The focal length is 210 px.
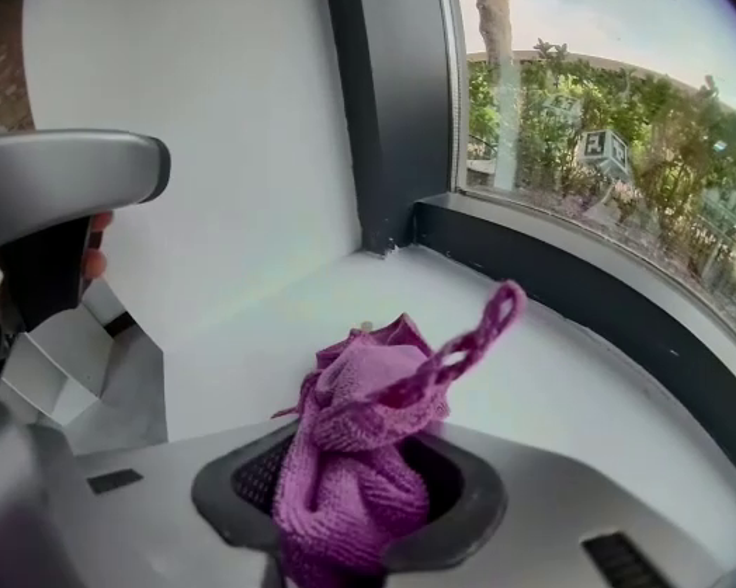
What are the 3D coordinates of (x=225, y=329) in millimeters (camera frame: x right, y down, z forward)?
(-135, 32, 176)

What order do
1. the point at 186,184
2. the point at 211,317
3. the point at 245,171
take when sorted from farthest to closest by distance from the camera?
the point at 211,317
the point at 245,171
the point at 186,184

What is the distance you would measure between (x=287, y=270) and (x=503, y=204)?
256 millimetres

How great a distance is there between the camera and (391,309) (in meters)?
0.177

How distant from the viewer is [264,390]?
127 millimetres

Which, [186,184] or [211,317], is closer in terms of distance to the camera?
[186,184]

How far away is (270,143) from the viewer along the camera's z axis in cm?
14.9

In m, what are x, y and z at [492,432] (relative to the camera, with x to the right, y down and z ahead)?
(0.071, 0.076, 0.096)

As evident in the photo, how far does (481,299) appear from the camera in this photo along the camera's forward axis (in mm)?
176

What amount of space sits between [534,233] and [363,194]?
166 millimetres

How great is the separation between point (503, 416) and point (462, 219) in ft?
0.554

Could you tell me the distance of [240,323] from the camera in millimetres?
180

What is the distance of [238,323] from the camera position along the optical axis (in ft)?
0.592

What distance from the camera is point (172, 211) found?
0.399 ft

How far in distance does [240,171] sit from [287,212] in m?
0.055

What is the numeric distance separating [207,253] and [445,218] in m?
0.228

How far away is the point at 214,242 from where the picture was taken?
0.154 meters

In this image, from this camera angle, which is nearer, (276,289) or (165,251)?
(165,251)

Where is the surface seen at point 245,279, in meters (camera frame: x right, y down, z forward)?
(-0.119, -0.015, 0.187)

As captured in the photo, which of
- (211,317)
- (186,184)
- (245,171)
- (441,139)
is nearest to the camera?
(186,184)

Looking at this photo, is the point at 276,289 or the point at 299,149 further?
the point at 276,289

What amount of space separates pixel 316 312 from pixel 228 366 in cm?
8.7

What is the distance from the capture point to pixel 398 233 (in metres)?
0.232
